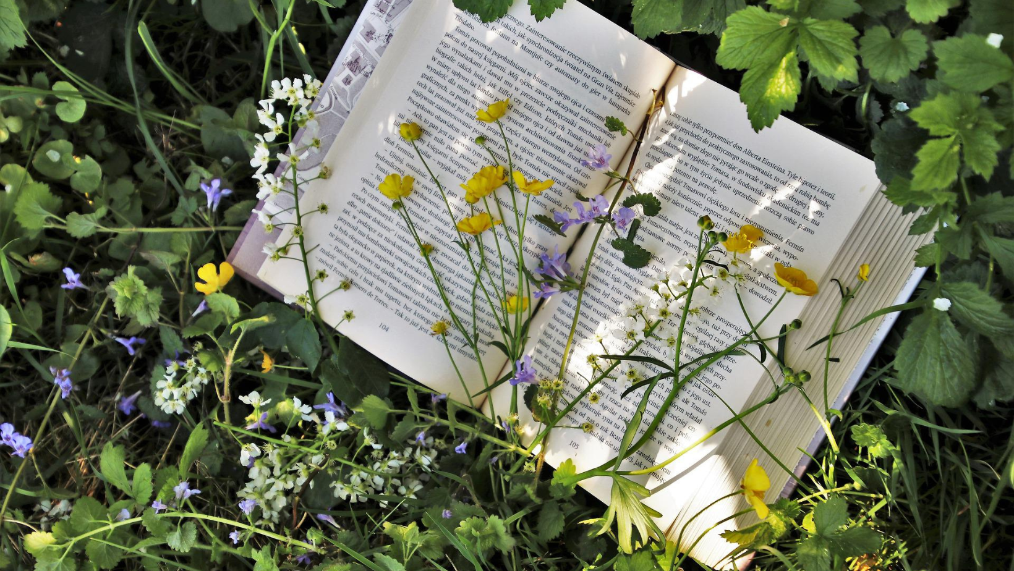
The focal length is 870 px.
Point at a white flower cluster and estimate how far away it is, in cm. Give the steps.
Location: (279, 128)
Opposite edges: (264, 227), (305, 75)
Size in pixels = sqrt((305 - 264)**2 + (227 - 75)**2) = 157 px
Real size ~ 8.0 cm
Depth = focal length * real size / size in pixels = 870 * 8.0 / 157 = 44.3 cm
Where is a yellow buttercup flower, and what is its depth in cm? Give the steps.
Location: (755, 488)
Opposite edges: (754, 458), (760, 518)
Size in pixels = sqrt((760 - 754)**2 + (518 - 458)**2) = 60 px
Real size ~ 2.7 cm
Depth = focal length * real size / size in pixels = 870 * 2.7 / 60 = 39.1 cm
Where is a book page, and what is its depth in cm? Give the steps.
Location: (732, 198)
Opposite edges: (586, 486), (789, 121)
Size in pixels = sqrt((789 - 586)**2 + (486 - 121)**2) = 418 px
Real size ~ 20.2 cm
Depth = focal length * real size / size in pixels = 870 * 20.2 / 418 = 42.0 cm
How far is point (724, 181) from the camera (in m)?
0.418
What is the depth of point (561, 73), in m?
0.431
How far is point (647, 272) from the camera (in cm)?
42.6
